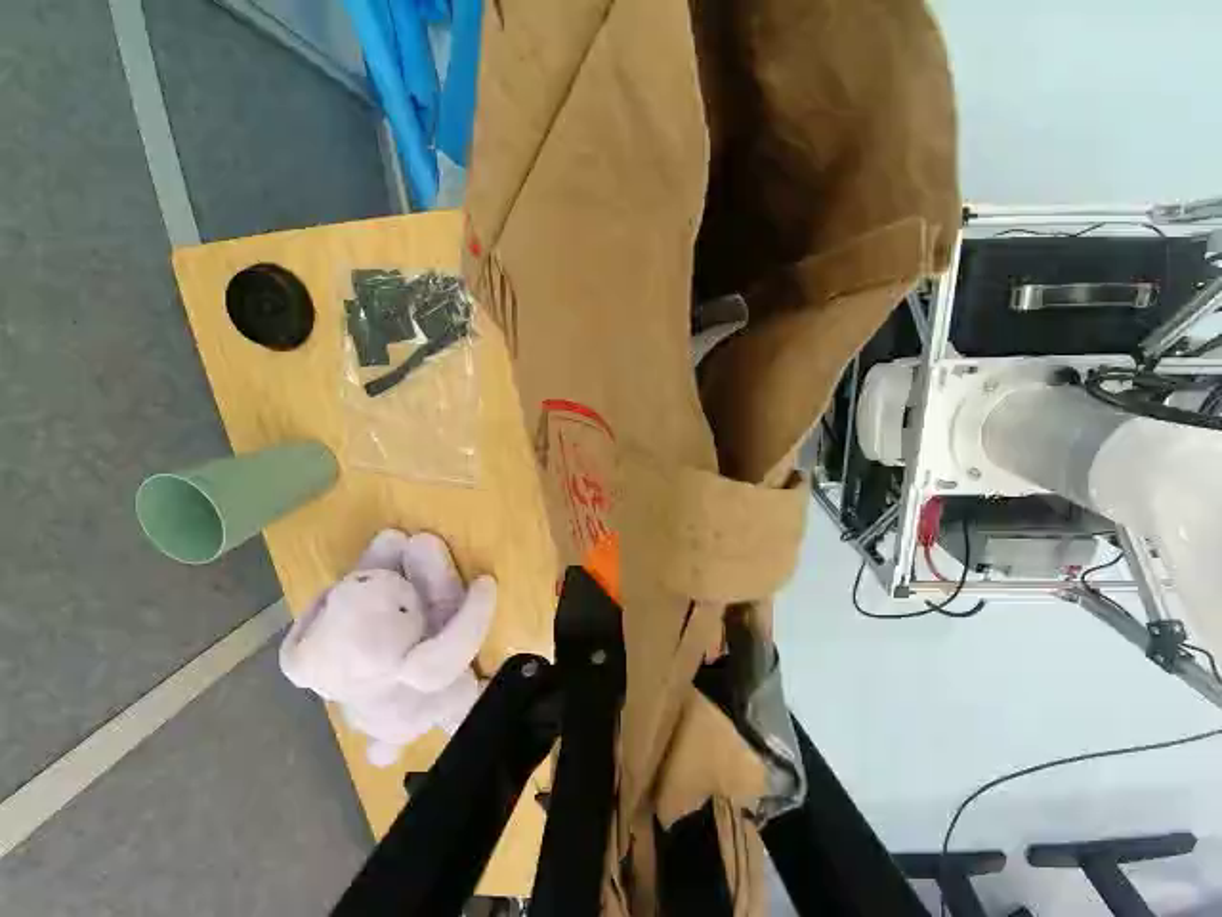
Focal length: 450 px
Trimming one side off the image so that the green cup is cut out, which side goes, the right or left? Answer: left
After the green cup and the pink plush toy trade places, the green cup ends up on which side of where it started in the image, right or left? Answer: right
